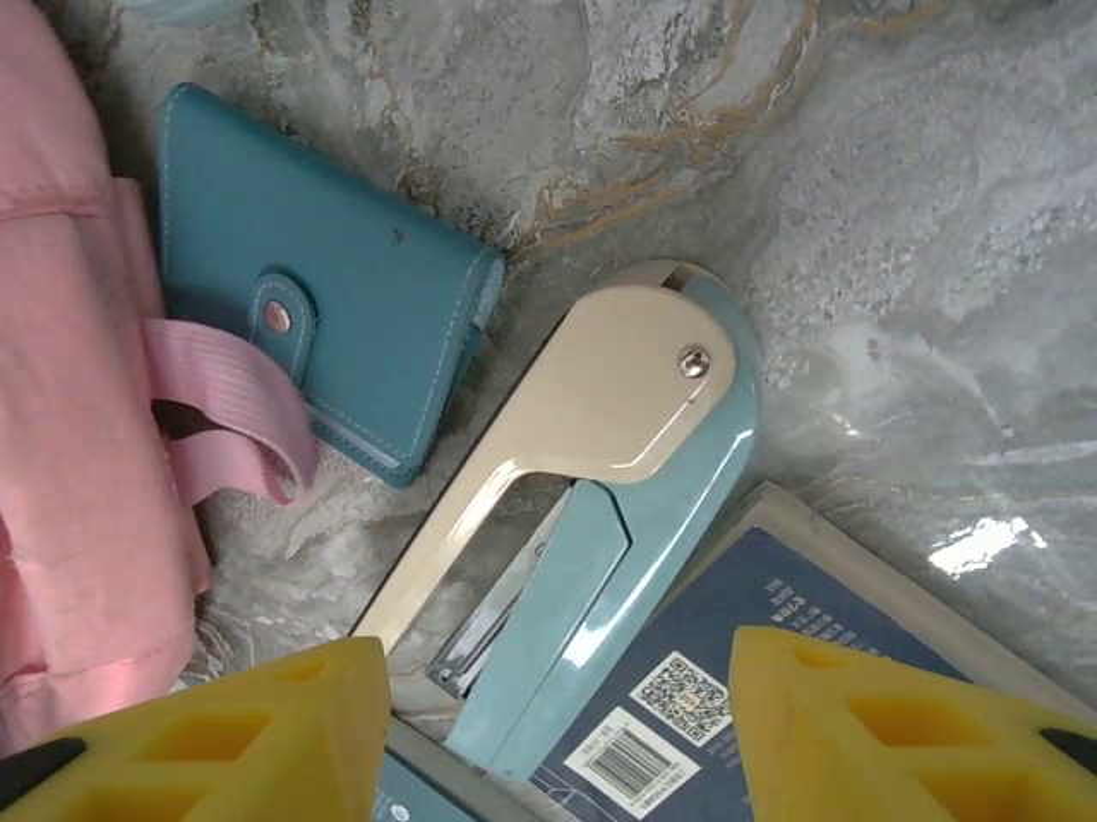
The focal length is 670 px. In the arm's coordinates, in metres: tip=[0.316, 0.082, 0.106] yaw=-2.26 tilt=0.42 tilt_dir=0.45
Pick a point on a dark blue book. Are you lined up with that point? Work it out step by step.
Dark blue book: pixel (737, 603)
Where the gripper would land: (655, 509)
Offset right in the picture ≈ 0.017 m
Offset up in the picture ≈ -0.033 m
Picture right, in the arm's axes = (cos(yaw), sin(yaw)) = (cos(-2.26), sin(-2.26)) = (-0.636, -0.772)
Picture up, in the arm's axes = (-sin(yaw), cos(yaw)) = (0.772, -0.636)
Move = offset right × picture right + offset up × picture up = 0.017 × (-0.636, -0.772) + (-0.033) × (0.772, -0.636) = (-0.036, 0.008) m
Target = tip + move = (0.316, 0.082) + (-0.036, 0.008) = (0.280, 0.090) m
Distance to move = √((-0.036)² + 0.008²) = 0.037 m
Lined up (within 0.02 m)? 0.037 ≥ 0.02, so no
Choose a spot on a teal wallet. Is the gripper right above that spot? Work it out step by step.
Teal wallet: pixel (309, 281)
Where the gripper would land: (655, 509)
Offset right in the picture ≈ -0.099 m
Offset up in the picture ≈ 0.047 m
Picture right, in the arm's axes = (cos(yaw), sin(yaw)) = (cos(-2.26), sin(-2.26)) = (-0.636, -0.772)
Picture up, in the arm's axes = (-sin(yaw), cos(yaw)) = (0.772, -0.636)
Move = offset right × picture right + offset up × picture up = -0.099 × (-0.636, -0.772) + 0.047 × (0.772, -0.636) = (0.099, 0.047) m
Target = tip + move = (0.316, 0.082) + (0.099, 0.047) = (0.415, 0.129) m
Distance to move = √(0.099² + 0.047²) = 0.110 m
Lined up (within 0.02 m)? 0.110 ≥ 0.02, so no
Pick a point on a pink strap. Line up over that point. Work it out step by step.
Pink strap: pixel (232, 403)
Where the gripper would land: (655, 509)
Offset right in the picture ≈ -0.119 m
Offset up in the picture ≈ 0.014 m
Picture right, in the arm's axes = (cos(yaw), sin(yaw)) = (cos(-2.26), sin(-2.26)) = (-0.636, -0.772)
Picture up, in the arm's axes = (-sin(yaw), cos(yaw)) = (0.772, -0.636)
Move = offset right × picture right + offset up × picture up = -0.119 × (-0.636, -0.772) + 0.014 × (0.772, -0.636) = (0.086, 0.083) m
Target = tip + move = (0.316, 0.082) + (0.086, 0.083) = (0.402, 0.165) m
Distance to move = √(0.086² + 0.083²) = 0.120 m
Lined up already (within 0.02 m)? 0.120 ≥ 0.02, so no
